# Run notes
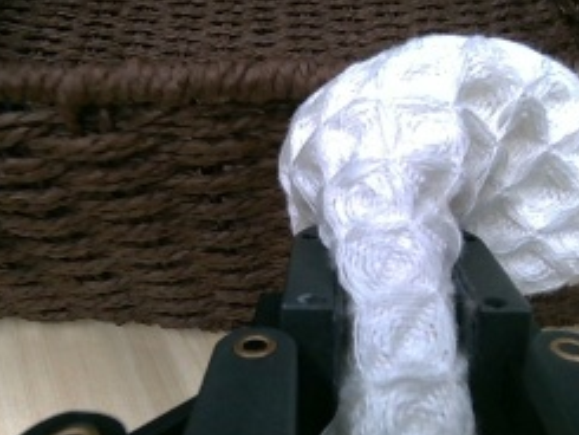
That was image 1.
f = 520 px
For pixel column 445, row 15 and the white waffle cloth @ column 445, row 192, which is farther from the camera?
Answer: pixel column 445, row 15
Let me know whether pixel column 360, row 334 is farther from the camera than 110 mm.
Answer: No
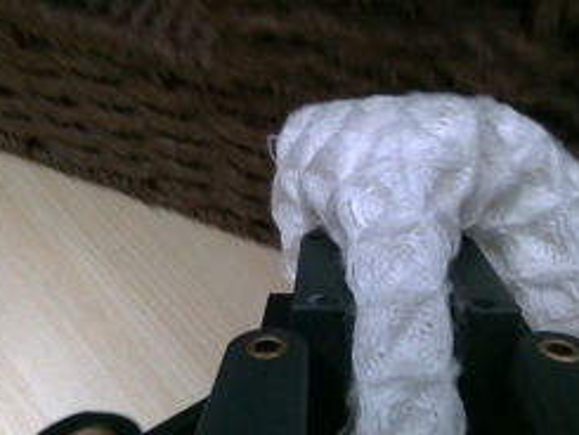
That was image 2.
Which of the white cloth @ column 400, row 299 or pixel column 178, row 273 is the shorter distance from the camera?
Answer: white cloth @ column 400, row 299
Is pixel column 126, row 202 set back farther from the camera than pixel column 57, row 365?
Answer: Yes
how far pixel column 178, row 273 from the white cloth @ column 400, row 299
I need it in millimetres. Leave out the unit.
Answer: 114
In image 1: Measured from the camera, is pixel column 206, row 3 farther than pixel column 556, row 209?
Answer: Yes
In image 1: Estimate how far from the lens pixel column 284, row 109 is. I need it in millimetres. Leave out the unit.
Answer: 118
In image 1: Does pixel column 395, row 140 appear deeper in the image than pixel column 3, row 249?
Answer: No
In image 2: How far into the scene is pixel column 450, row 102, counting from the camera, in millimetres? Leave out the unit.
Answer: 77
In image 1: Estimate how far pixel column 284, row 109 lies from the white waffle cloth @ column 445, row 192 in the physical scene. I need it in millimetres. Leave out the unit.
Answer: 53
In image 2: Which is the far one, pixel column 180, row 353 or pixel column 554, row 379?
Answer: pixel column 180, row 353
